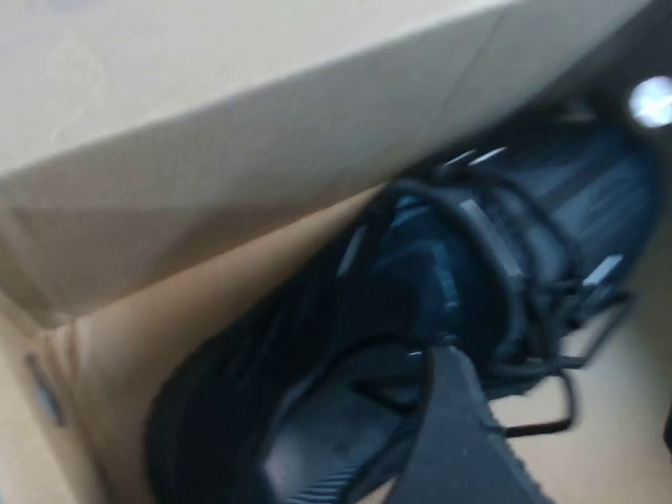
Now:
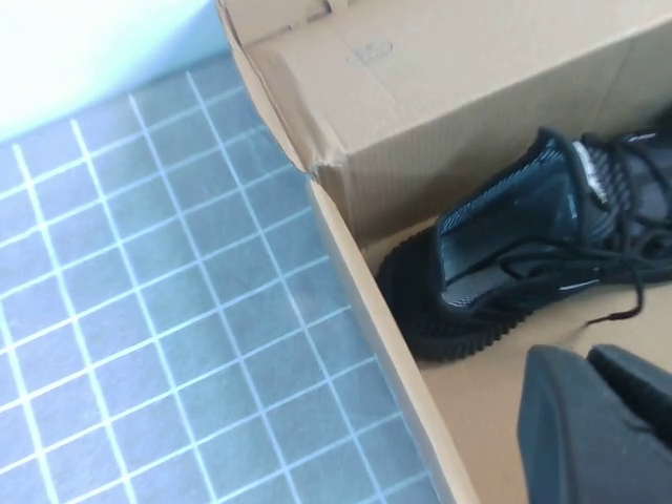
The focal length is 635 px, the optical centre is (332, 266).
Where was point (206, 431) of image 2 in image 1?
out of view
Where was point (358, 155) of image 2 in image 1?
[20, 178]
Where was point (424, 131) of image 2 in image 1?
[164, 136]
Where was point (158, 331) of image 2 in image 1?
out of view
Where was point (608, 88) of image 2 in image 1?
[455, 87]
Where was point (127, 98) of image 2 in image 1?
out of view
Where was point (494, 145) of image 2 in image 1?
[290, 164]
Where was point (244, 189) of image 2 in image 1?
out of view
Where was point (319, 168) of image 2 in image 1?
out of view
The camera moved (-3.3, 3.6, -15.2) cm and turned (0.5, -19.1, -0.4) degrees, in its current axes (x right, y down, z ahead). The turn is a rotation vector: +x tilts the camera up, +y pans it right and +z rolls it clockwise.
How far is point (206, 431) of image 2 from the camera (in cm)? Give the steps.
In image 1: out of view, so can't triangulate
Depth by eye ≈ 42.3 cm
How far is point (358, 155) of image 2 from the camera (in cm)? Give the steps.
In image 1: (20, 178)
Lens distortion: small
Corrected for the turn = (20, 178) rotated by (-0.5, 19.1, 0.4) degrees = (254, 191)
Disparity in x = 254 − 358 = -104 px
Pixels from centre = 254 − 332 = -78 px
Depth = (focal length × move right − pixels from centre × move ahead) ÷ disparity = (635 × (-3.3) − (-78) × (-15.2)) ÷ (-104) = (-2095.5 − 1185.6) ÷ (-104) = -3281.1 ÷ (-104) = 31.5 cm
